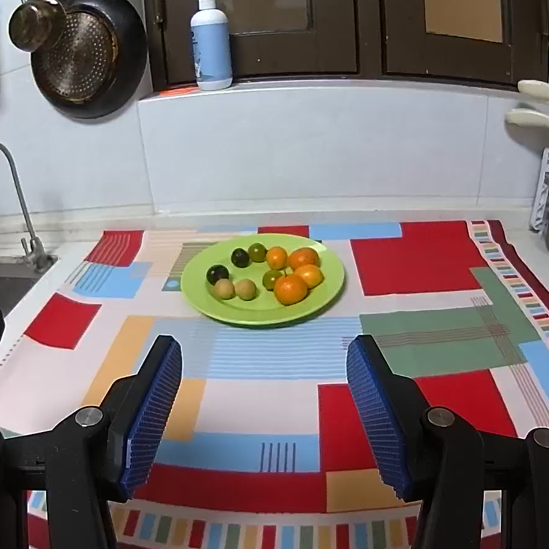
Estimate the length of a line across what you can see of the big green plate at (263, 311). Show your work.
True size ≈ 21.7 cm
Edge pixels: (180, 280), (343, 280)
Size in pixels = 343 − 180 = 163 px
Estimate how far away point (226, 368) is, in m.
0.38
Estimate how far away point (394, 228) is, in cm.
60.7
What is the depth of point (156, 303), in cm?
49.0
